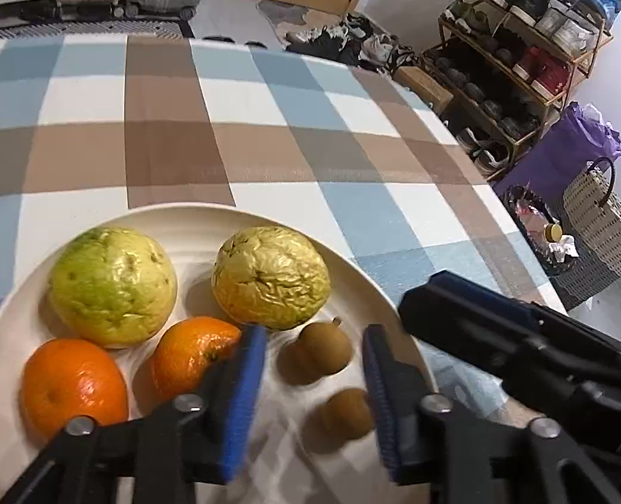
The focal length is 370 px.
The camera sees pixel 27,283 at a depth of 11.2 centimetres.
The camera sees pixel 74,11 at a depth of 100.9 centimetres.
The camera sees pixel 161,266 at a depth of 12.9 centimetres.
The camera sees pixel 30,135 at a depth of 17.9 centimetres.
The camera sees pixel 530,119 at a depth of 127.9 centimetres.
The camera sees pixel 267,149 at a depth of 25.9 centimetres.
